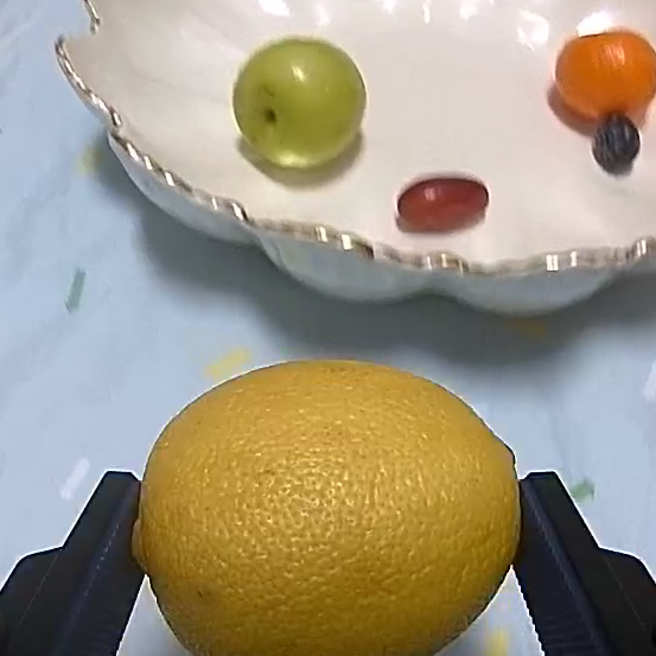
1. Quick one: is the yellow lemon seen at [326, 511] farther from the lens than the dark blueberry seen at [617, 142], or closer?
closer
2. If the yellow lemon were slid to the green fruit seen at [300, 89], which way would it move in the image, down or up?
up
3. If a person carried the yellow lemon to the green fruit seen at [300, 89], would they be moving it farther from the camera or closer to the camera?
farther
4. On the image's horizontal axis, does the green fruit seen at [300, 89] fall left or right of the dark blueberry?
left
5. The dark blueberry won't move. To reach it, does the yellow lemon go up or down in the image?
up
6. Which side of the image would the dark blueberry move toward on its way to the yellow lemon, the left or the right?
left
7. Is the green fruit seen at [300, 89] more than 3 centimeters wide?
yep
